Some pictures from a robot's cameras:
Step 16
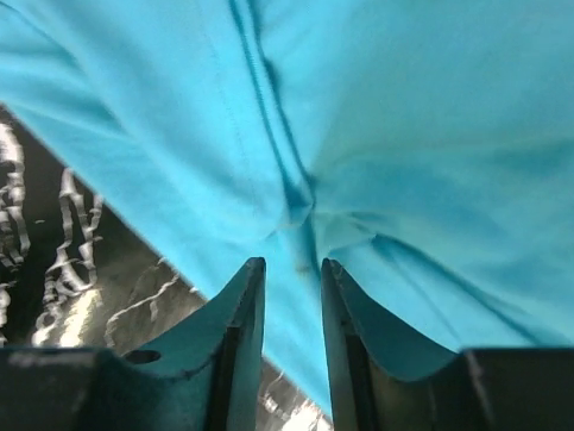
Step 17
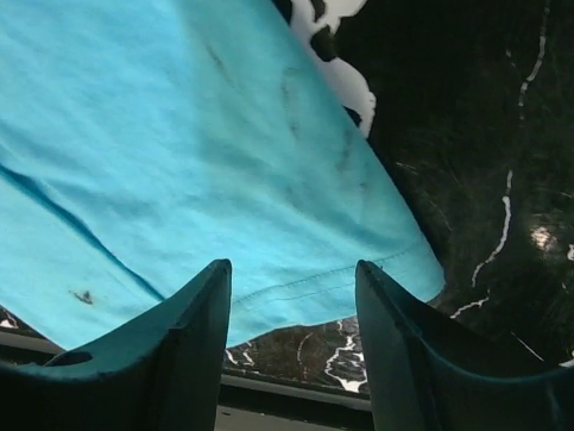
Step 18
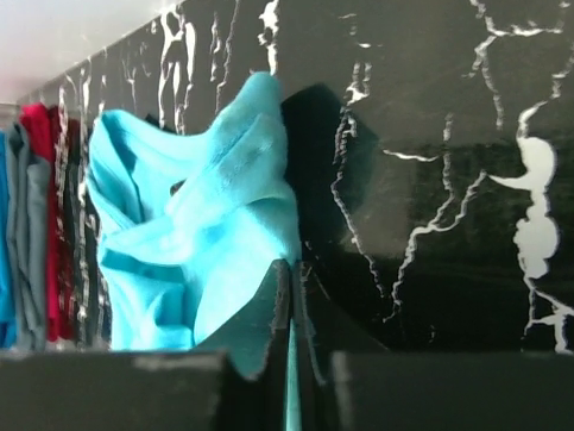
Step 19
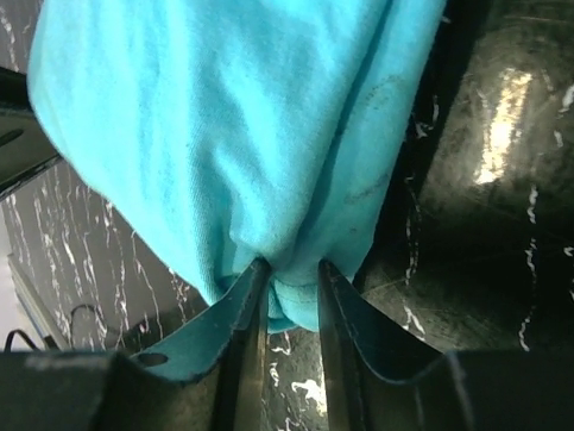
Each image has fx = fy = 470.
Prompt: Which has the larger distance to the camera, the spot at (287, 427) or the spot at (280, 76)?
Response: spot at (287, 427)

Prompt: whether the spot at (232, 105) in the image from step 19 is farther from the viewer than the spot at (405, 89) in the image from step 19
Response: yes

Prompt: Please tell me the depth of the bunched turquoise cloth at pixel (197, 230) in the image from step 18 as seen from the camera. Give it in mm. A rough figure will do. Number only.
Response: 164

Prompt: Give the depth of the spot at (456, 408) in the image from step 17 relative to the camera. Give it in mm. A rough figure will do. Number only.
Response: 58

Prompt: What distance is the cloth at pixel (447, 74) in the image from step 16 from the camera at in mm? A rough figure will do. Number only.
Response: 137

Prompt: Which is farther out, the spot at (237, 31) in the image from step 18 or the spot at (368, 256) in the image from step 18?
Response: spot at (237, 31) in the image from step 18

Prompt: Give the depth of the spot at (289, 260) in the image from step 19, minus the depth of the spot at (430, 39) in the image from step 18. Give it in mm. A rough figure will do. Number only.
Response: 34

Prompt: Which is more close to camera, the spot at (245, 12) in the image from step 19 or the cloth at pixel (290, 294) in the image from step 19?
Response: spot at (245, 12) in the image from step 19

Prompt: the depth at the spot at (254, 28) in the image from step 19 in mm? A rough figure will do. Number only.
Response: 128

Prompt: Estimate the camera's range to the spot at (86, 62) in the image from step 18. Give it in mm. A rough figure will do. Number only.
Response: 351

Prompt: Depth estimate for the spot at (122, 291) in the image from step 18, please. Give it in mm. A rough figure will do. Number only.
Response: 217

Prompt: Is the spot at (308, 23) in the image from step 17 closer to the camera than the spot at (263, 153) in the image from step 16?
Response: yes

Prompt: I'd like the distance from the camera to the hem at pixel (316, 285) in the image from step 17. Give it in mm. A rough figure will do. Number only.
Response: 191

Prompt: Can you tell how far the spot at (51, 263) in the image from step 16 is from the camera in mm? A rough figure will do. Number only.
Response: 255

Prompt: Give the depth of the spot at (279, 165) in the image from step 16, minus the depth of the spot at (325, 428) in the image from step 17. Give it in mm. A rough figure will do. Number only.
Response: -112

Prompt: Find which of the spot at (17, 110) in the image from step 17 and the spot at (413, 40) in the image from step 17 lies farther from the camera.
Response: spot at (17, 110) in the image from step 17

